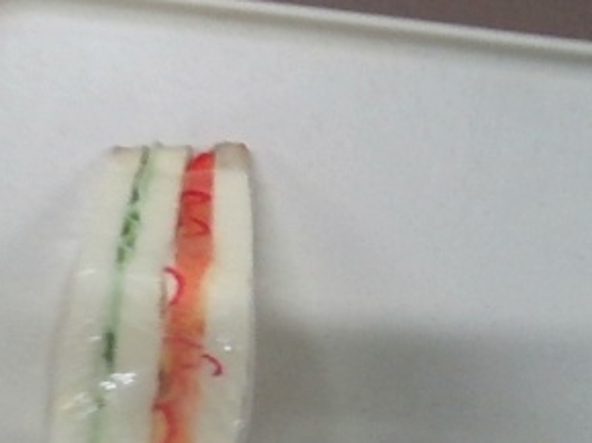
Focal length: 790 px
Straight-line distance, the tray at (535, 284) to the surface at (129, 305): six inches.
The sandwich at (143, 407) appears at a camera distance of seven inches.
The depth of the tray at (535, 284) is eleven inches.
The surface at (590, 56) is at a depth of eleven inches.
